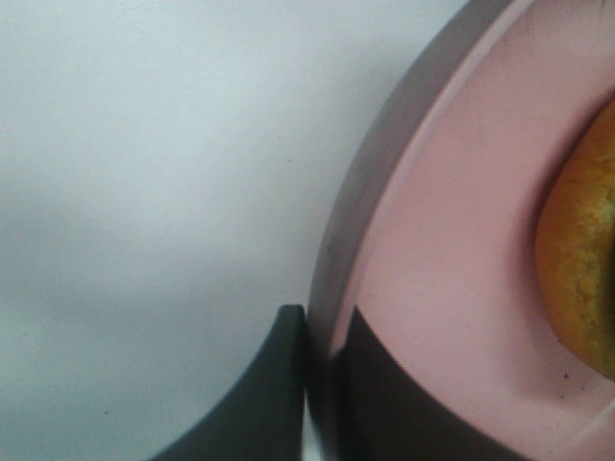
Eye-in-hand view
Does the plate at <433, 270> sit beyond the 30 cm mark from the camera? (Y/N)
N
Depth check: which is nearer the camera, the point at <93, 137> or the point at <176, 438>?
the point at <93, 137>
How far from the camera would you say the point at <258, 82> is in cm?
18.6 cm
Length of the straight line joining the point at <558, 383> and the plate at <433, 270> in cm?
7.1 cm
Check whether the distance from the camera to the point at <416, 238> is below 5.5 cm. (Y/N)
N
Depth to the point at <558, 383>, please. Report lengths in cm.
15.5 cm
What's the extra depth of the point at <140, 421> beyond the point at <296, 412> in cm?
12.9 cm
